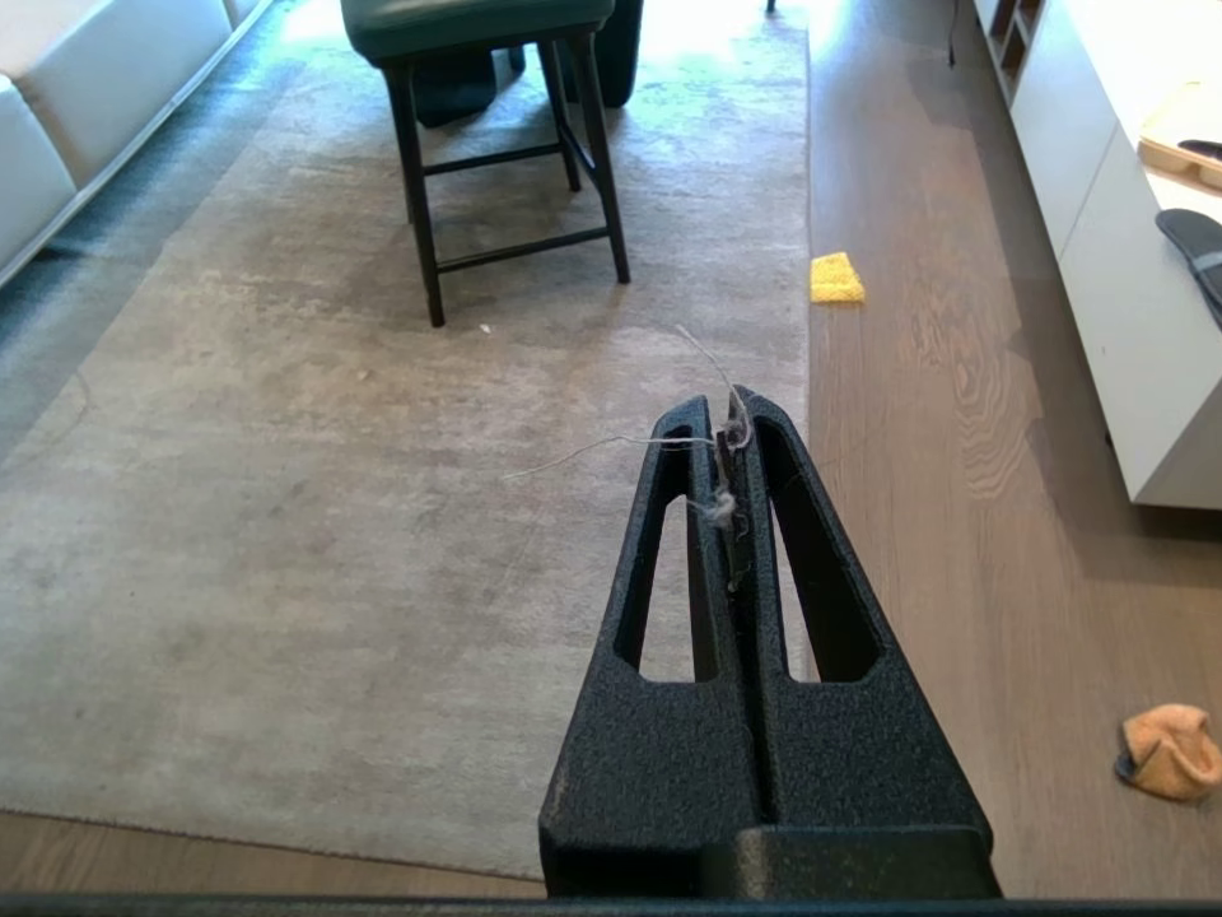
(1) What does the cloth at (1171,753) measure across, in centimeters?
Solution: Around 12.9 centimeters, I'd say.
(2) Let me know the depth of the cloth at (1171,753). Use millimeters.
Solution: It's about 1055 millimeters away.
